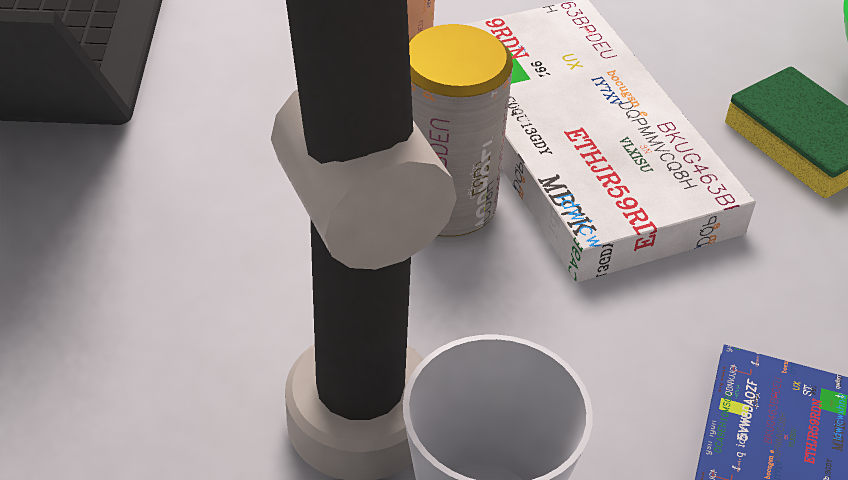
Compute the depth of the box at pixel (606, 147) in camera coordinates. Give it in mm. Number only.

818

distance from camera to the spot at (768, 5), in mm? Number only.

988

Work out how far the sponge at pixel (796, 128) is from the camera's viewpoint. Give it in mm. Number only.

846

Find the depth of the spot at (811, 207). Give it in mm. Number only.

831

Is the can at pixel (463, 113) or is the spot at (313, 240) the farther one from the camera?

can at pixel (463, 113)

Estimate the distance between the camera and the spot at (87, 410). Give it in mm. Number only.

695

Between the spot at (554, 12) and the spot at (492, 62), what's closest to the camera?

spot at (492, 62)

